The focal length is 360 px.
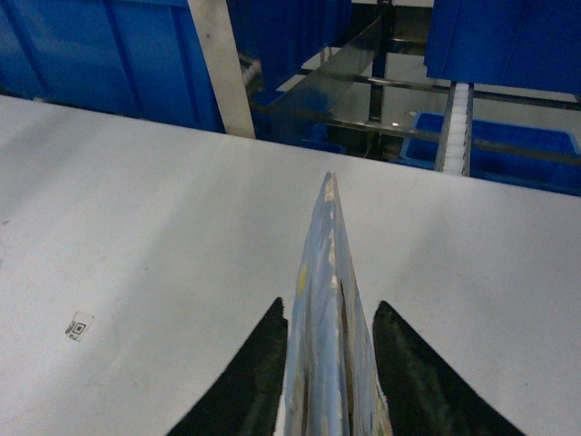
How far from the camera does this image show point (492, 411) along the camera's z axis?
0.064 meters

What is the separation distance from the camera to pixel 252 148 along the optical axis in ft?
1.262

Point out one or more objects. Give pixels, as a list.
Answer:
- bag [326,236]

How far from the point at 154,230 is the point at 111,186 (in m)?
0.087

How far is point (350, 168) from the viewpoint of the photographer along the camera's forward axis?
0.356 metres

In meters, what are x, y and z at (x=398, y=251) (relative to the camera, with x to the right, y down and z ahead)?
(0.080, 0.021, 0.289)

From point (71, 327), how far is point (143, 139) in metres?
0.224

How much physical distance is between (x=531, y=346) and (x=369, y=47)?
792 millimetres

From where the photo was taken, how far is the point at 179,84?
1.492ft

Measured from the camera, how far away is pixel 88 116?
45.0cm

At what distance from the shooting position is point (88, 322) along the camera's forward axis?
0.271 m

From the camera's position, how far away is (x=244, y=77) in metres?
0.340

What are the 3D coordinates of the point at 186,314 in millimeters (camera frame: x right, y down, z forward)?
(-82, 67, 270)

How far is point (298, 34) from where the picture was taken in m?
0.645

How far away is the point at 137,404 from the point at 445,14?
0.695m

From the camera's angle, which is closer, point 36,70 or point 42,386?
point 42,386

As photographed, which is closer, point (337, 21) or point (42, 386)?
point (42, 386)
